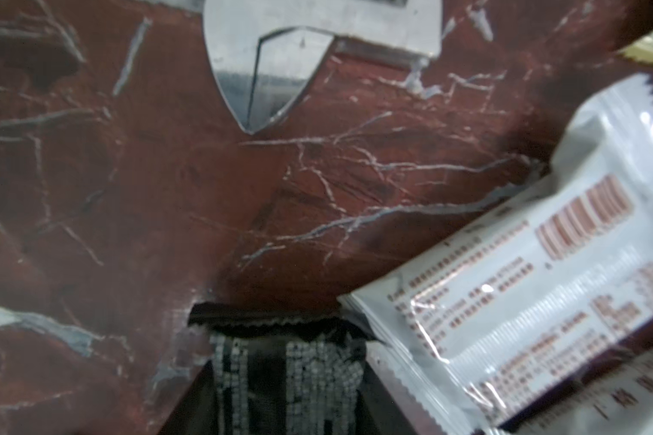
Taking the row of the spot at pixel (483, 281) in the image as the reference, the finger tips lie below it.
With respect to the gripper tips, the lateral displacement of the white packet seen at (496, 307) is 56 mm to the right.
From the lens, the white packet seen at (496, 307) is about 76 mm away.
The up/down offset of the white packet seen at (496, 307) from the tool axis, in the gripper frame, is 32 mm up.
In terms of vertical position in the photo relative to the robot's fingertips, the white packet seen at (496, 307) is further up.
